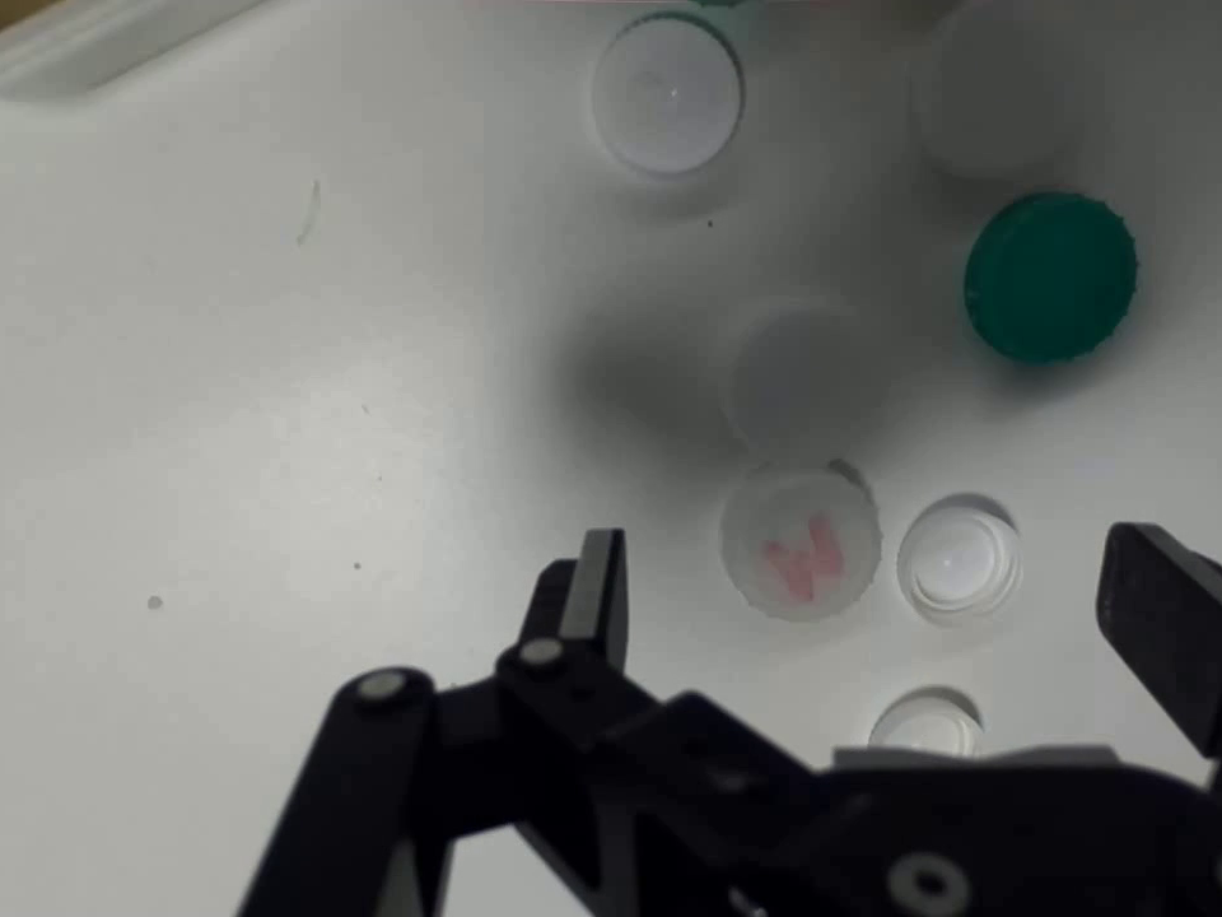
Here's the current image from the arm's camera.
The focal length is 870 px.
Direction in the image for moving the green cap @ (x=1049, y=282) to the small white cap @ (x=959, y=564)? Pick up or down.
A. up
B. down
B. down
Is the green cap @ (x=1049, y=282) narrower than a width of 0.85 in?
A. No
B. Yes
A. No
